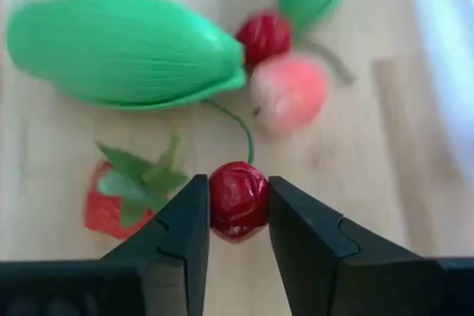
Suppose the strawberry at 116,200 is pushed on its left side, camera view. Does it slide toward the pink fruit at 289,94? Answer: Yes
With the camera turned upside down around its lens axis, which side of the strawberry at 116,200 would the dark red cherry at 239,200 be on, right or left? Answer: Left
